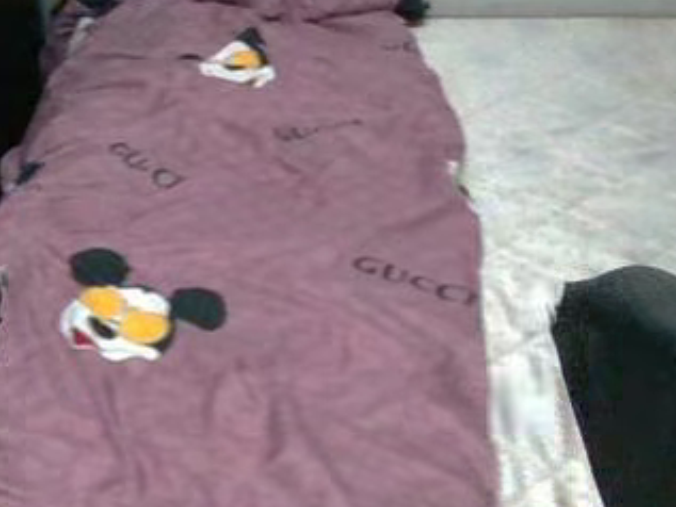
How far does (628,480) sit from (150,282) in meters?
0.621

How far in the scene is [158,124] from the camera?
0.895 meters

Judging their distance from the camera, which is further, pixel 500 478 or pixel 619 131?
pixel 619 131

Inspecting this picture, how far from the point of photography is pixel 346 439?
0.542m

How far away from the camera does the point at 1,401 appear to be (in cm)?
56.8

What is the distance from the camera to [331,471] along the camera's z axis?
0.515 meters

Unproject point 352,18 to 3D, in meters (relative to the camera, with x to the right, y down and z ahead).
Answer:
(0.017, -0.306, 1.145)

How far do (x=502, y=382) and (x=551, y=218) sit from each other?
0.238 meters

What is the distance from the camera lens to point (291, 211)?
78.4 centimetres

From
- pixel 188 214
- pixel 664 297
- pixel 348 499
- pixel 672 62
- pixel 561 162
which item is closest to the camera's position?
pixel 664 297

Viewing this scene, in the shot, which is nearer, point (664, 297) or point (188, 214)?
point (664, 297)

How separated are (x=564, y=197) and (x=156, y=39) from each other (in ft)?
1.721

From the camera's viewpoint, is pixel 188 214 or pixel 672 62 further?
pixel 672 62

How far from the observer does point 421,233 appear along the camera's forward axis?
30.03 inches

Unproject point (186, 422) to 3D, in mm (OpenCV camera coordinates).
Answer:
(-99, 110, 556)

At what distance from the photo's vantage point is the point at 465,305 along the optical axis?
0.697 m

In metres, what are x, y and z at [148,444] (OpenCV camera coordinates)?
(-0.121, 0.121, 0.541)

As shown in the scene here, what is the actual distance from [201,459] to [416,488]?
0.427ft

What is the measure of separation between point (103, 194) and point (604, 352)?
29.25 inches

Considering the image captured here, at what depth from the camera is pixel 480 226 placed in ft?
2.606

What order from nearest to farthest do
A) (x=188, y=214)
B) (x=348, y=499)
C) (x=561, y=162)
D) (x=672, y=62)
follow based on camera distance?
(x=348, y=499), (x=188, y=214), (x=561, y=162), (x=672, y=62)

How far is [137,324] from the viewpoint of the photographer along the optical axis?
0.642 m

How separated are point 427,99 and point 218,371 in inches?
18.79
